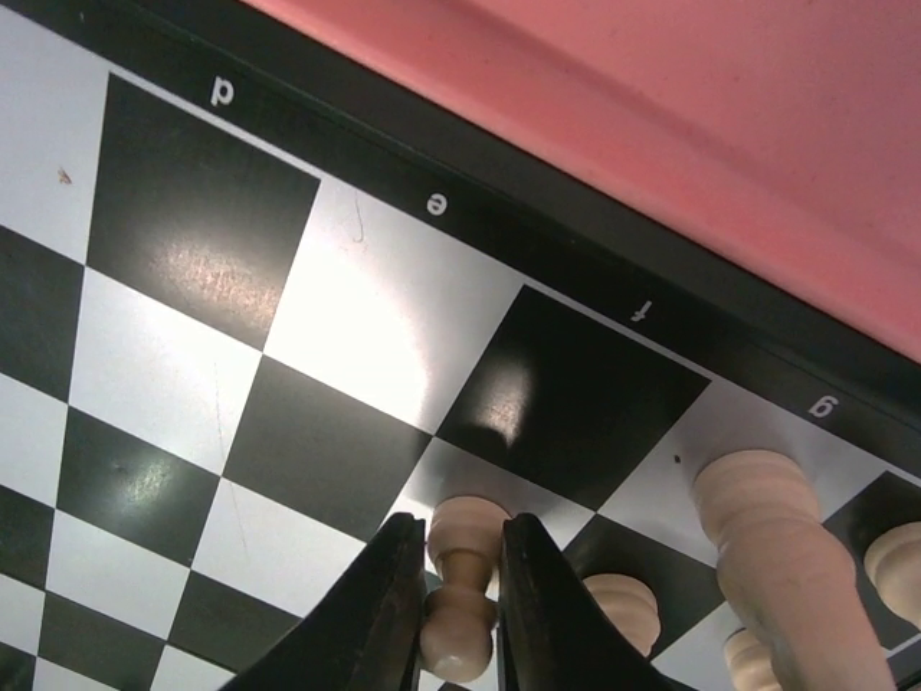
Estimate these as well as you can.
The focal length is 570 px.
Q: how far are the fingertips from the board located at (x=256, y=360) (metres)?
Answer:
Estimated at 0.047 metres.
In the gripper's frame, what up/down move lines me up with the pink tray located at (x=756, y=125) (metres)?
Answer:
Go 0.065 metres up.
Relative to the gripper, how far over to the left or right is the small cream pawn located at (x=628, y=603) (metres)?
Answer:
0.029 metres to the right.
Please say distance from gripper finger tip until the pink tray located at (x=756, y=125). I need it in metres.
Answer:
My estimate: 0.078 metres.
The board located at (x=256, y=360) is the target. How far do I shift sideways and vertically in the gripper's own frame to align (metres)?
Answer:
Move 0.035 metres to the left and 0.029 metres up.
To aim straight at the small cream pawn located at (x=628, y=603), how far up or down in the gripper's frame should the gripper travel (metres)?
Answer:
It's 0.014 metres down.
